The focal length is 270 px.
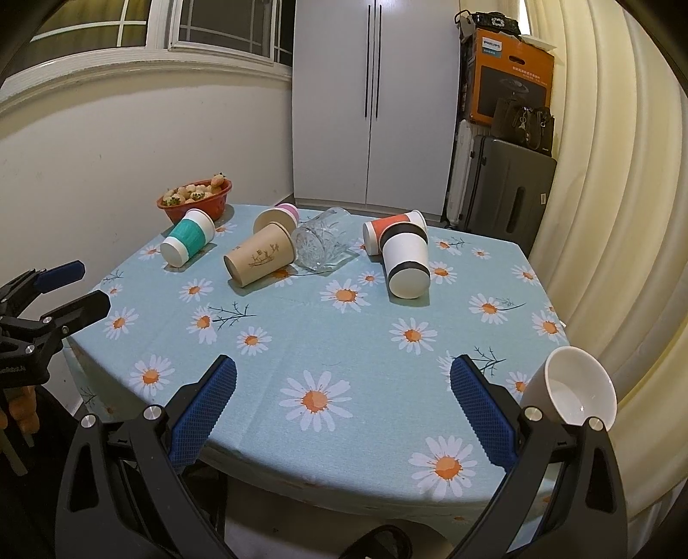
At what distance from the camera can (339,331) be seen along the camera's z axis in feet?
0.975

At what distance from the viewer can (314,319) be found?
312 millimetres

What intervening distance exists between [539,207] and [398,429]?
1193 mm

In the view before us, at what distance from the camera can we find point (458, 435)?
0.192 metres

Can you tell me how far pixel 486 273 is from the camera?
399 millimetres

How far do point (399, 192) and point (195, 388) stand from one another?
5.477ft

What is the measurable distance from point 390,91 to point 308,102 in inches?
19.79

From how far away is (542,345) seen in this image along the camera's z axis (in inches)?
10.58

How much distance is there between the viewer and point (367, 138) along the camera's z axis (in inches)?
55.38

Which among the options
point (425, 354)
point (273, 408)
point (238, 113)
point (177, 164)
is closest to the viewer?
point (273, 408)

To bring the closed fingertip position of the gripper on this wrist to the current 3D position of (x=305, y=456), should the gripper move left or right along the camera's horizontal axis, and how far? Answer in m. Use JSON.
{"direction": "left", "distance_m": 0.029}

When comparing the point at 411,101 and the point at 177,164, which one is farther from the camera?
the point at 411,101

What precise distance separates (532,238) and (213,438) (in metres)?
1.346

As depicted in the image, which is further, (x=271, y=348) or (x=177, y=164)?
(x=177, y=164)

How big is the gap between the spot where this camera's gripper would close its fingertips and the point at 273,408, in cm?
13.0

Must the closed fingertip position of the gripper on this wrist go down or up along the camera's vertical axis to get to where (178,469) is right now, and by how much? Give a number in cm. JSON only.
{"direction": "down", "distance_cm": 1.9}

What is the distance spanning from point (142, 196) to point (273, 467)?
86.4 centimetres

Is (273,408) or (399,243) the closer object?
(273,408)

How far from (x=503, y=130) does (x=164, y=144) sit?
1.337 m

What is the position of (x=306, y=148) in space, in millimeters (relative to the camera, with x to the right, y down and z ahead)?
(-221, -879, 1523)

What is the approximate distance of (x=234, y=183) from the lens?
1.132m

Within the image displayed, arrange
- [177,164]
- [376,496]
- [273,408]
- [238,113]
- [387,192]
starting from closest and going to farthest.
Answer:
[376,496], [273,408], [177,164], [238,113], [387,192]

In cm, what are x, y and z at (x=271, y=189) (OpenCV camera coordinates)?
(-41.9, -58.3, 148.7)

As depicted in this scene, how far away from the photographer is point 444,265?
1.351 ft

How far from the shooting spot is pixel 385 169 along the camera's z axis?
1.497 m

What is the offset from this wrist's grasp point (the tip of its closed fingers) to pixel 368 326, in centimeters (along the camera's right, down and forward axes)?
(3.1, 1.0, 17.4)

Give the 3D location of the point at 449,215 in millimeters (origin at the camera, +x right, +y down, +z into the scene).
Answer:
(659, -425, 1465)
